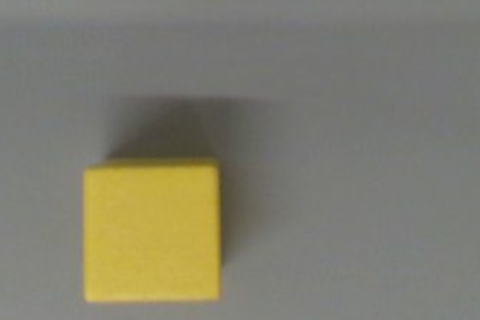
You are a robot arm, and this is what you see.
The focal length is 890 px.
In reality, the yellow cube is 44 mm wide.
